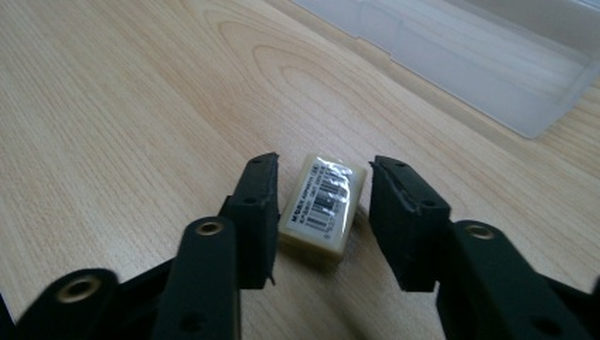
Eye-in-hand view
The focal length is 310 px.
Does the table near <112, 106> lie beyond 0.08 m of the camera? Write 1 for yes and 0 for no.
1
Estimate how far from the lens the surface at <498, 142> is. (Unit: meters)
0.127
Is the gap between the camera and the surface at <559, 87> smaller than 0.19 m? Write 1 for yes and 0 for no.
1
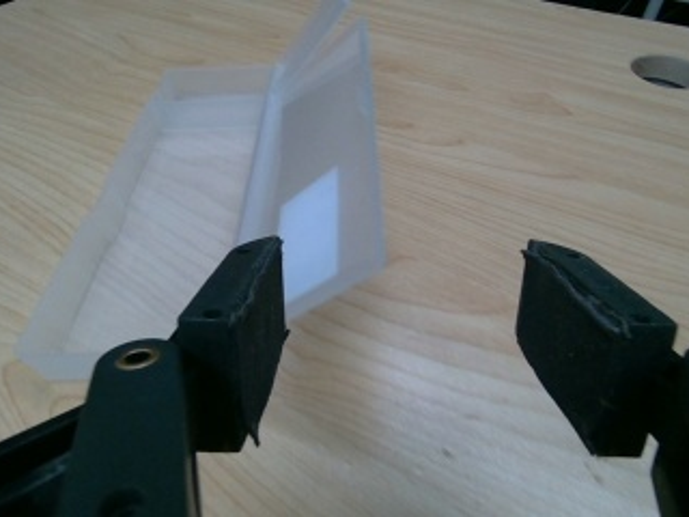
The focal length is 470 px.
Does the surface at <233, 457> lie beyond 0.33 m of the camera? Write 1 for yes and 0 for no.
0
Estimate how far from the lens the box near <231, 184> is. (Unit: meters)
0.255
Is the gap between the camera and the surface at <494, 315> smaller than 0.3 m? Write 1 for yes and 0 for no.
1
